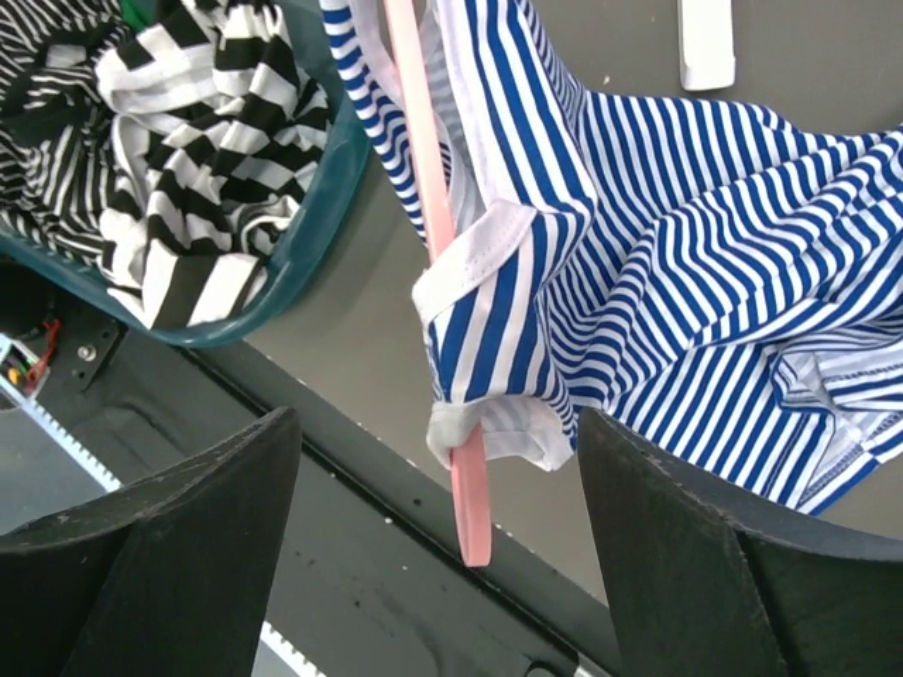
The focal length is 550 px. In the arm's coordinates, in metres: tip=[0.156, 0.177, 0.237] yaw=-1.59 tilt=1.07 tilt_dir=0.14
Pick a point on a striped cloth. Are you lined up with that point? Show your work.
Striped cloth: at (679, 267)
Spot straight below the gripper: (438, 418)
Error right in the picture ~ 0.089 m
Error up in the picture ~ 0.094 m
Picture right, in the arm's axes = (cos(yaw), sin(yaw)) = (cos(-1.59), sin(-1.59)) = (-0.019, -1.000)
Picture up, in the arm's axes = (-sin(yaw), cos(yaw)) = (1.000, -0.019)
Move = error right * picture right + error up * picture up = 0.089 * (-0.019, -1.000) + 0.094 * (1.000, -0.019) = (0.092, -0.091) m
Goal = tip + move = (0.156, 0.177) + (0.092, -0.091) = (0.248, 0.086) m
Length of the move = sqrt(0.092**2 + (-0.091)**2) = 0.129 m
Lined up (within 0.02 m)? 0.129 >= 0.02, so no
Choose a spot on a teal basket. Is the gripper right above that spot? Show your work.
Teal basket: at (302, 247)
Spot straight below the gripper: (438, 418)
Error right in the picture ~ -0.133 m
Error up in the picture ~ 0.112 m
Picture right, in the arm's axes = (cos(yaw), sin(yaw)) = (cos(-1.59), sin(-1.59)) = (-0.019, -1.000)
Picture up, in the arm's axes = (-sin(yaw), cos(yaw)) = (1.000, -0.019)
Move = error right * picture right + error up * picture up = -0.133 * (-0.019, -1.000) + 0.112 * (1.000, -0.019) = (0.115, 0.131) m
Goal = tip + move = (0.156, 0.177) + (0.115, 0.131) = (0.271, 0.308) m
Length of the move = sqrt(0.115**2 + 0.131**2) = 0.174 m
Lined up (within 0.02 m)? 0.174 >= 0.02, so no
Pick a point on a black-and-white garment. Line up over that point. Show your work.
Black-and-white garment: at (220, 126)
Spot straight below the gripper: (438, 418)
Error right in the picture ~ -0.193 m
Error up in the picture ~ 0.197 m
Picture right, in the arm's axes = (cos(yaw), sin(yaw)) = (cos(-1.59), sin(-1.59)) = (-0.019, -1.000)
Picture up, in the arm's axes = (-sin(yaw), cos(yaw)) = (1.000, -0.019)
Move = error right * picture right + error up * picture up = -0.193 * (-0.019, -1.000) + 0.197 * (1.000, -0.019) = (0.201, 0.189) m
Goal = tip + move = (0.156, 0.177) + (0.201, 0.189) = (0.357, 0.366) m
Length of the move = sqrt(0.201**2 + 0.189**2) = 0.276 m
Lined up before moving (within 0.02 m)? 0.276 >= 0.02, so no
